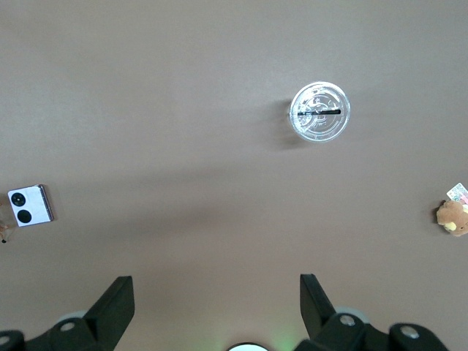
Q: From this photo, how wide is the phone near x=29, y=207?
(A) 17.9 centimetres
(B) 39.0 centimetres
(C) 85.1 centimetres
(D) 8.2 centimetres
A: D
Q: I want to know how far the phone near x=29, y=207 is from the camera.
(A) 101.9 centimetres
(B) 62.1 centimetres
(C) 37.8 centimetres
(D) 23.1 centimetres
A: B
